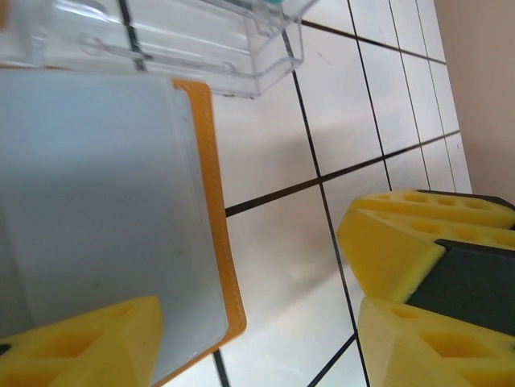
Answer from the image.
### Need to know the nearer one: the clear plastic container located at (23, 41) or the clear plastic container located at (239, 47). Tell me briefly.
That would be the clear plastic container located at (23, 41).

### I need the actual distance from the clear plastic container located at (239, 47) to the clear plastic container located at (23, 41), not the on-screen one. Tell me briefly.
roughly 9.2 cm

